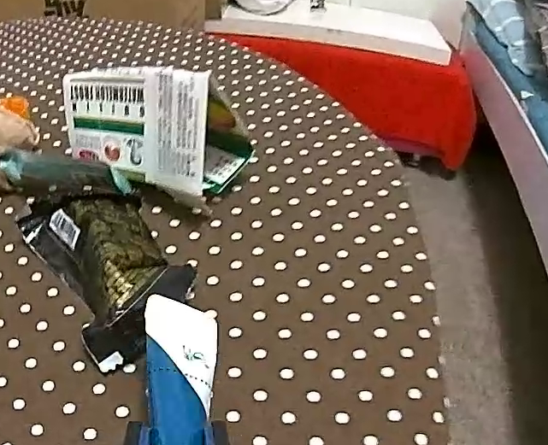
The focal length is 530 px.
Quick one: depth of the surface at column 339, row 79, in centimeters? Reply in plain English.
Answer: From the viewpoint of this photo, the surface at column 339, row 79 is 140.9 centimeters away.
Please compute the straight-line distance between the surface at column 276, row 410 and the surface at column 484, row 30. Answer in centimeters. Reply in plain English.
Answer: distance from the surface at column 276, row 410 to the surface at column 484, row 30 is roughly 160.1 centimeters
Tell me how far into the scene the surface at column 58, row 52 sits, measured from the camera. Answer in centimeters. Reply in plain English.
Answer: From where the picture was taken, the surface at column 58, row 52 is about 36.2 centimeters away.
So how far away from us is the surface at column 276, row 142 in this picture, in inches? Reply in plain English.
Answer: The distance between the lens and the surface at column 276, row 142 is 10.7 inches.
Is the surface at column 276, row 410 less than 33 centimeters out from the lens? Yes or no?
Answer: yes
